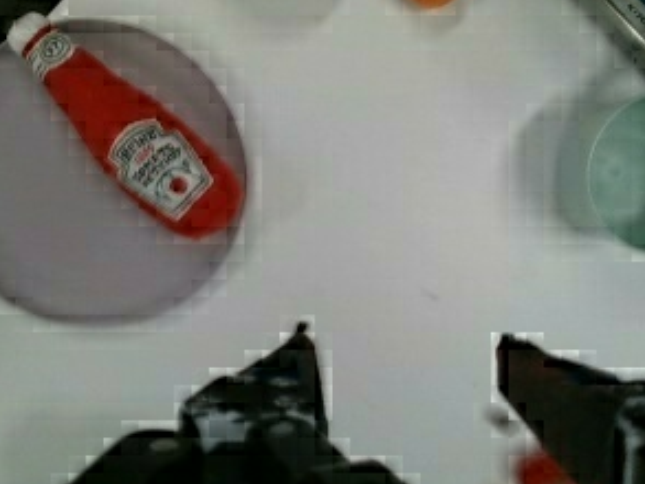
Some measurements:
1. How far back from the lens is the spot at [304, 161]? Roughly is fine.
573 millimeters.
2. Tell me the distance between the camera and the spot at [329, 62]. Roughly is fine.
578 millimeters.
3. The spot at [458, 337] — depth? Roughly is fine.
583 millimeters.
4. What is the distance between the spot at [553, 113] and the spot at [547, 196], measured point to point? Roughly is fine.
72 millimeters.
